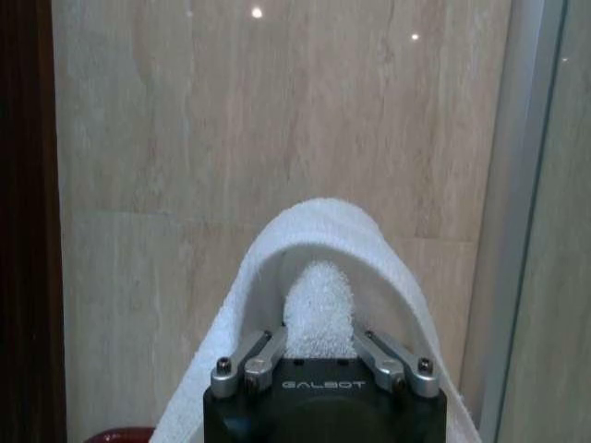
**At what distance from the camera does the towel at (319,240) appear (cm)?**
Somewhere near 16.8 centimeters.

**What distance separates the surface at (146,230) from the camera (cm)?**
The camera is 34.4 centimeters from the surface at (146,230).

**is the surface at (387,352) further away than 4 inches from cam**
Yes.

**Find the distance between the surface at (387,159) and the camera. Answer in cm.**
Close to 36.3 centimeters.

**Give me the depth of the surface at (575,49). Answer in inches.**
Close to 13.4 inches.

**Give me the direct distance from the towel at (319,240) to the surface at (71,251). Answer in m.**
About 0.323 meters apart.

